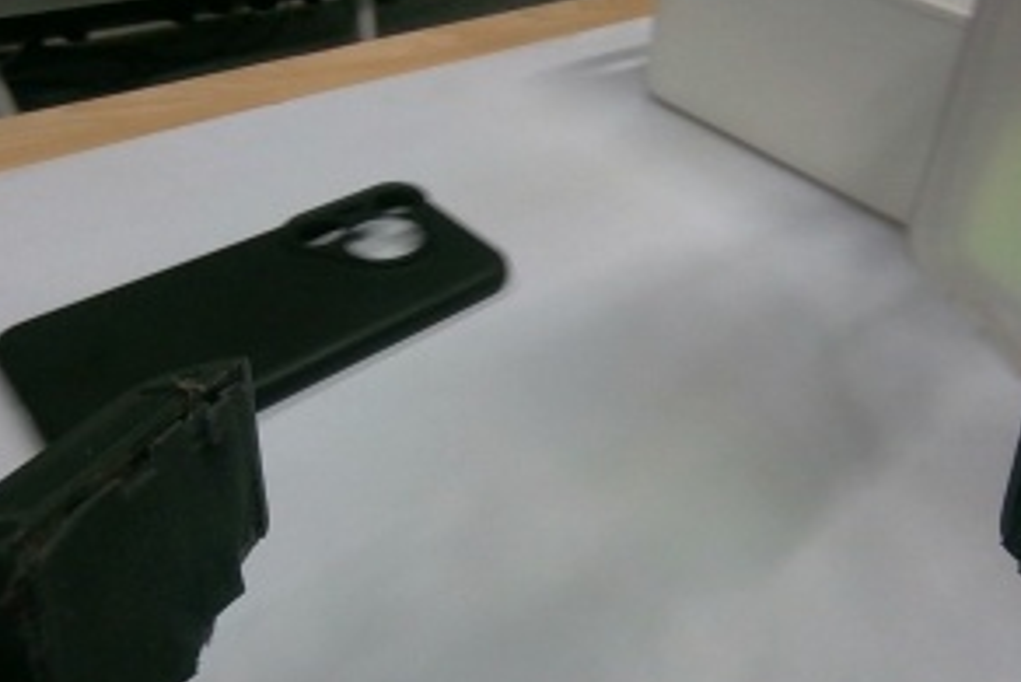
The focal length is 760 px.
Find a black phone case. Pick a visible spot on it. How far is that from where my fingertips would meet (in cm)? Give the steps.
Where the fingertips would meet: at (632, 408), depth: about 11.2 cm
Black phone case: at (288, 302), depth: about 26.3 cm
Ahead = object depth - fingertip depth = 26.3 - 11.2 = 15.1 cm
Right of the fingertips: about -10.5 cm
Down from the fingertips: about -2.8 cm
Straight-line distance = sqrt(ahead^2 + right^2 + down^2) = sqrt(15.1^2 + (-10.5)^2 + (-2.8)^2) = 18.6 cm
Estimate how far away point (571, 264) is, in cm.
31.0
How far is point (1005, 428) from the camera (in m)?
0.264
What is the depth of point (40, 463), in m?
0.066
